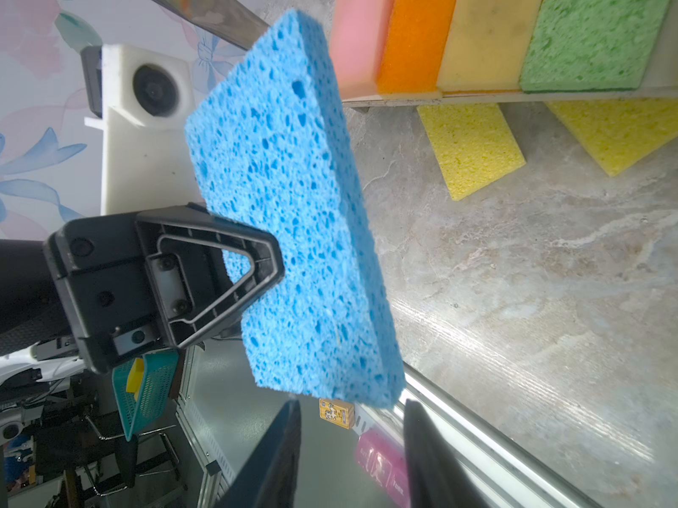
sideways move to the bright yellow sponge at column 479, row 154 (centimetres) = right: 13.0
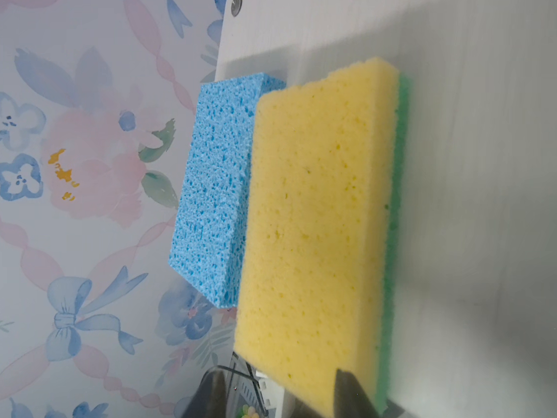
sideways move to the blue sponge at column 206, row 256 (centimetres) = left: 4.7
